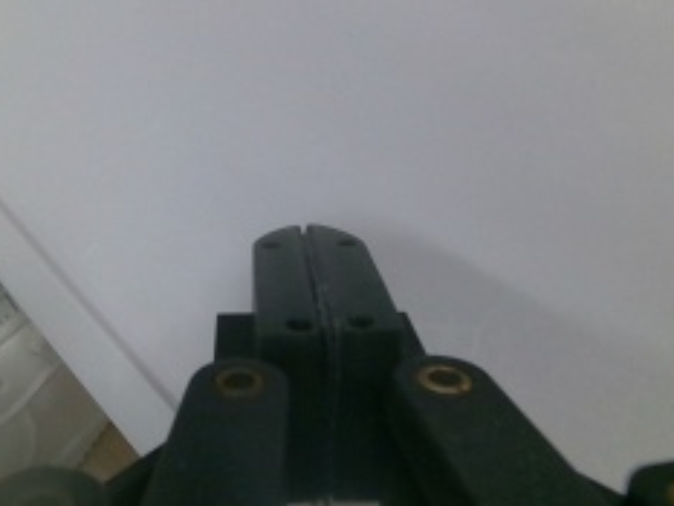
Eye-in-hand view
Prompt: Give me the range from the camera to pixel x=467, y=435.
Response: 6.3 cm.

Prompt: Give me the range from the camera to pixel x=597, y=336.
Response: 10.0 cm.

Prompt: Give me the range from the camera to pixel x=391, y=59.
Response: 14.1 cm.

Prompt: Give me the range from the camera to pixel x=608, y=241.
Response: 11.8 cm.

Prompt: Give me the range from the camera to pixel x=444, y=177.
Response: 13.2 cm.

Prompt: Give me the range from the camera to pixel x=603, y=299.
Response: 10.2 cm.

